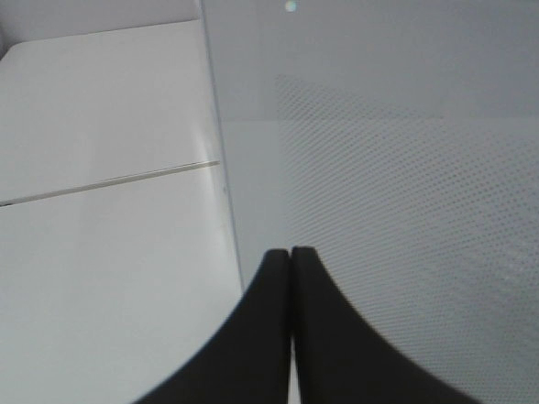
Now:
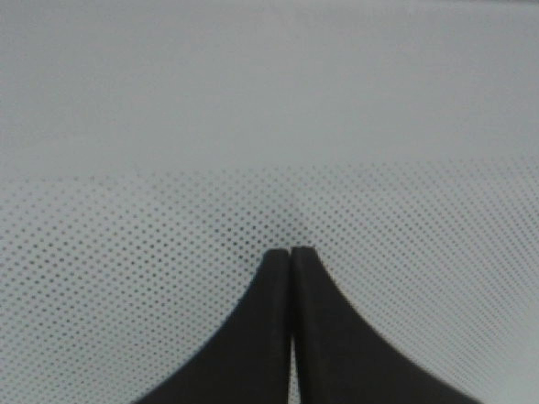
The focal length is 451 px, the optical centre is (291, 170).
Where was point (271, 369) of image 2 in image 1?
on the gripper
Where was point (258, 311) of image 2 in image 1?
on the gripper
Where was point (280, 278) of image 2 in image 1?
on the gripper
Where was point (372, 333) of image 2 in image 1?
on the gripper
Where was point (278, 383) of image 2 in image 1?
on the gripper
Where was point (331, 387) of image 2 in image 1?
on the gripper
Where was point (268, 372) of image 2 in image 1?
on the gripper
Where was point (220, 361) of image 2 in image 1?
on the gripper
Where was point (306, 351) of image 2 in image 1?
on the gripper
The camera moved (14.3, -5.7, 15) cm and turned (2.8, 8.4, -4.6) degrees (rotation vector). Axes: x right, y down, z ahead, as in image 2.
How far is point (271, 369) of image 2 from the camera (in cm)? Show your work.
Same point in image 1: it moves with the camera, so can't triangulate
Estimated depth: about 6.8 cm
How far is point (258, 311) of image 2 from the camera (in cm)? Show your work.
Same point in image 1: it moves with the camera, so can't triangulate
Estimated depth: about 8.6 cm
